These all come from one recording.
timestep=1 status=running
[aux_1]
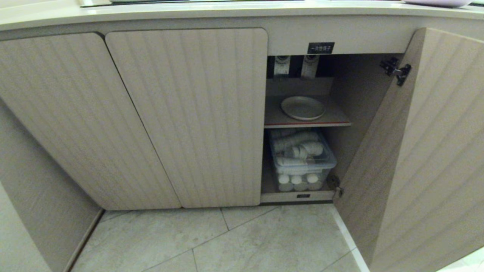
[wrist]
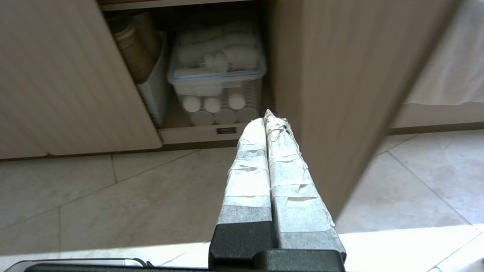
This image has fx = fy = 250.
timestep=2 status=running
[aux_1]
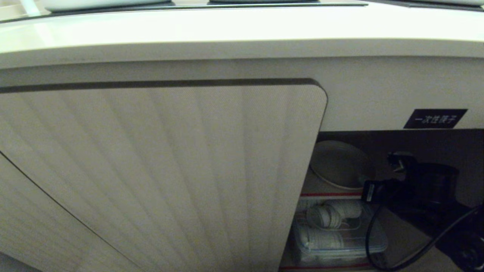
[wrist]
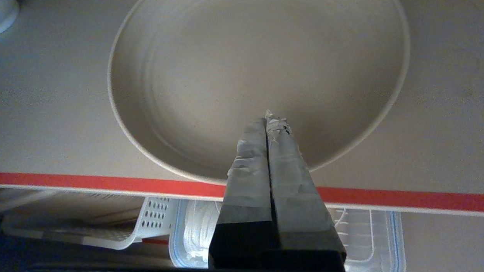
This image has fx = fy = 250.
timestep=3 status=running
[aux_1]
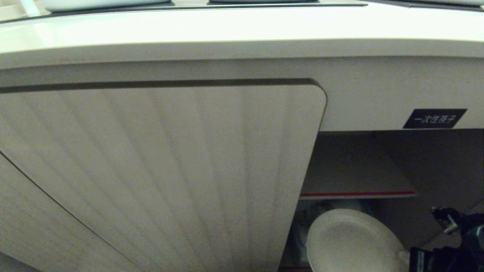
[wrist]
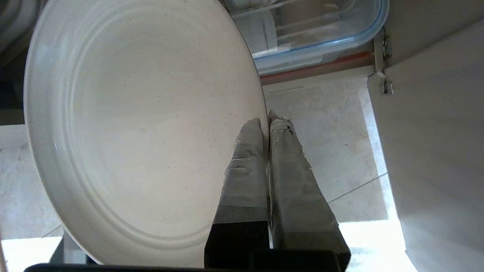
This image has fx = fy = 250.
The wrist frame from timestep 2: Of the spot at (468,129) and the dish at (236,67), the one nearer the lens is the spot at (468,129).
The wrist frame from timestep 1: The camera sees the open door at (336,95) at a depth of 35 cm.
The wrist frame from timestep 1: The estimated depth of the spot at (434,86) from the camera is 75 cm.
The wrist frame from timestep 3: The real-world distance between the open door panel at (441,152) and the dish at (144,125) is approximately 33 cm.
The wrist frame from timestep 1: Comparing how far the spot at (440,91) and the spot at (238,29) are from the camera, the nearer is the spot at (440,91).
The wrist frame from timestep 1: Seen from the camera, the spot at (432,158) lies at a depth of 86 cm.
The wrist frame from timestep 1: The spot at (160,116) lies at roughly 89 cm from the camera.
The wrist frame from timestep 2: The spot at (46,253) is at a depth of 41 cm.
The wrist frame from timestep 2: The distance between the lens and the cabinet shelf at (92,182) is 19 cm.
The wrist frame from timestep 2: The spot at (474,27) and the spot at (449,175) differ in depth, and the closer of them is the spot at (449,175).
